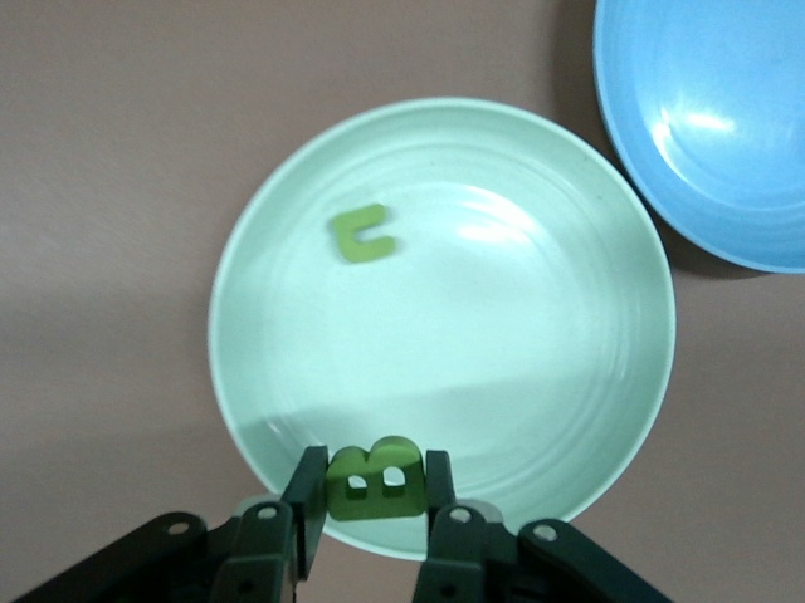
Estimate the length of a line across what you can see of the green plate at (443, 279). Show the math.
Actual size ≈ 19.3 cm
Edges: (219, 269), (673, 344)
Apparent size = √((673 − 219)² + (344 − 269)²) = 460 px
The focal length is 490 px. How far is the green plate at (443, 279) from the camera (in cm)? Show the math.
Distance from the camera = focal length × actual size ÷ apparent size = 490 × 19.3 ÷ 460 = 20.6 cm
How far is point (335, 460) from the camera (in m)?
0.15
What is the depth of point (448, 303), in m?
0.23
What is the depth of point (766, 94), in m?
0.23
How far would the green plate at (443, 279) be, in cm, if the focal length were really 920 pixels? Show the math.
Distance from the camera = focal length × actual size ÷ apparent size = 920 × 19.3 ÷ 460 = 38.6 cm
